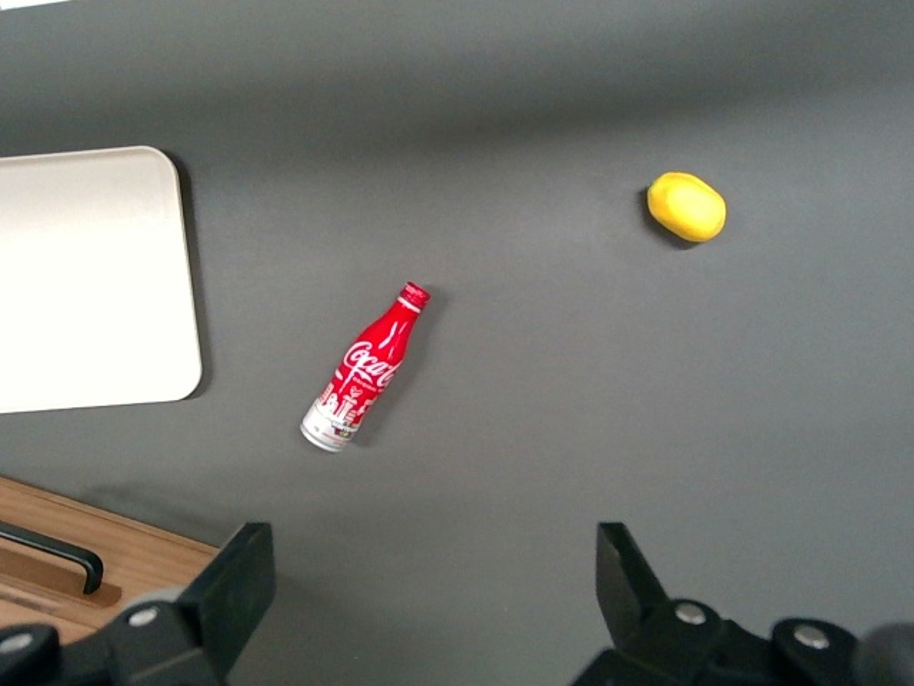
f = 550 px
the red bottle at (367, 369) width	53 mm
the red bottle at (367, 369) size along longest axis	191 mm
